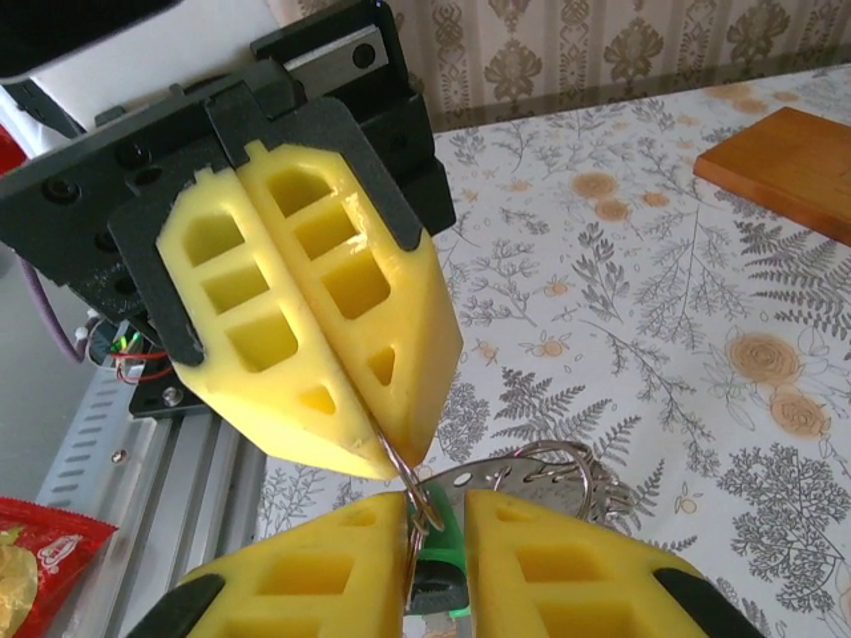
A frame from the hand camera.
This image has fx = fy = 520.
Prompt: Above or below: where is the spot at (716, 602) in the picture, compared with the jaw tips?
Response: Below

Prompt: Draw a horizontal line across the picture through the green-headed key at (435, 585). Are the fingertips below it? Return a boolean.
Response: False

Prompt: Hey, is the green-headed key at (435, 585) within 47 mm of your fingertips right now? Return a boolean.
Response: True

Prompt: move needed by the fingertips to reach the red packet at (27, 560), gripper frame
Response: Left: 221 mm, down: 167 mm and forward: 131 mm

